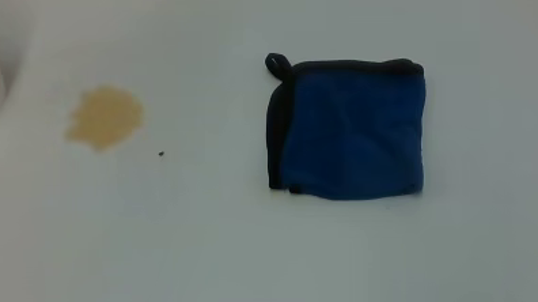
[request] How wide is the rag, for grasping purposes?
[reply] The real width of the rag is roughly 11 centimeters.
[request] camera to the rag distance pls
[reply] The rag lies at roughly 58 centimeters from the camera.
